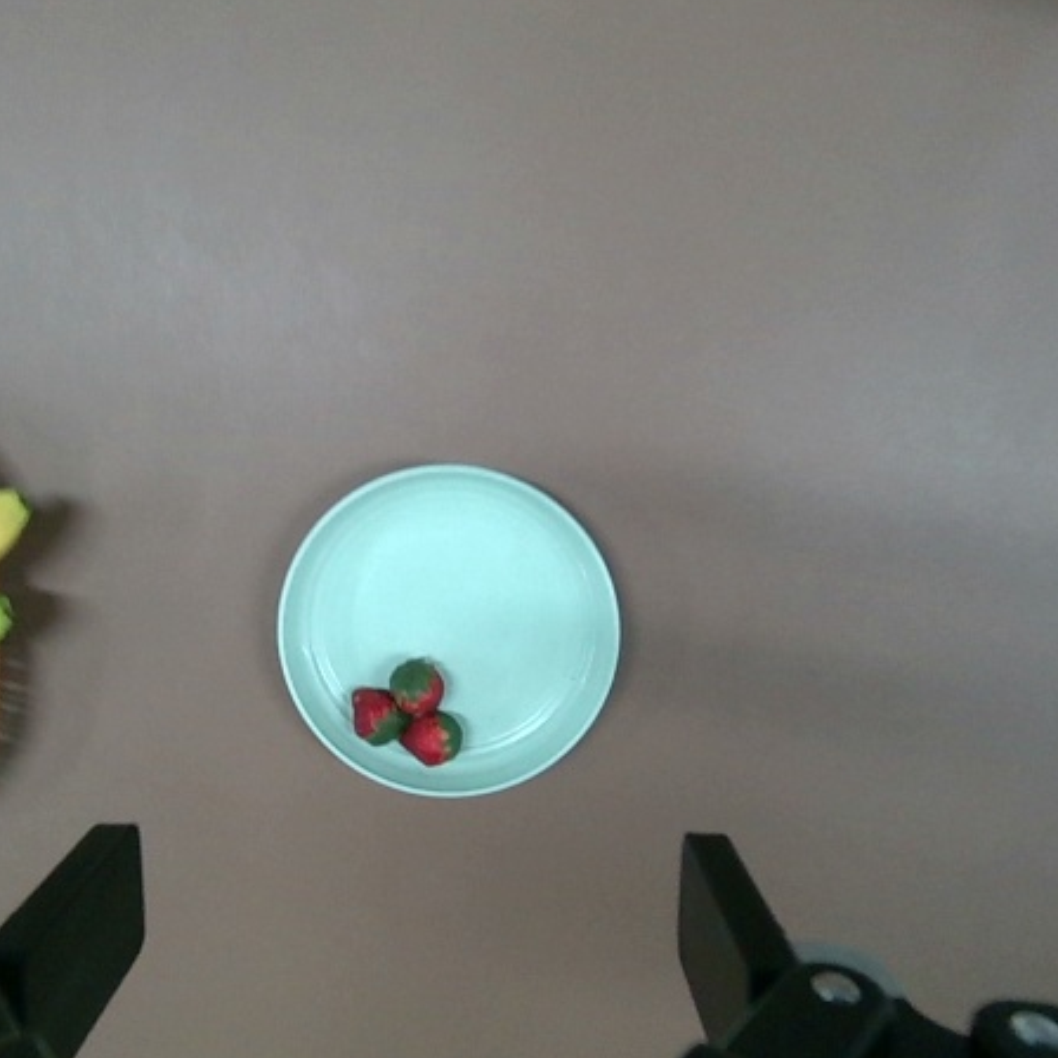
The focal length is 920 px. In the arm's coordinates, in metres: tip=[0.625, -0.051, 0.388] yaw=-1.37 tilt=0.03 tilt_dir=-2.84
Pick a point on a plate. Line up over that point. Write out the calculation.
Plate: pixel (487, 565)
Going straight down, the gripper lands at: (451, 564)
Error right in the image: about 0.021 m
Error up in the image: about 0.000 m
Image right, in the arm's axes = (cos(yaw), sin(yaw)) = (cos(-1.37), sin(-1.37)) = (0.199, -0.980)
Image up, in the arm's axes = (-sin(yaw), cos(yaw)) = (0.980, 0.199)
Move = error right * image right + error up * image up = 0.021 * (0.199, -0.980) + 0.000 * (0.980, 0.199) = (0.004, -0.021) m
New position = tip + move = (0.625, -0.051) + (0.004, -0.021) = (0.629, -0.072) m
Length of the move = sqrt(0.004^2 + (-0.021)^2) = 0.021 m
Lined up before the move (within 0.02 m)? 0.021 >= 0.02, so no
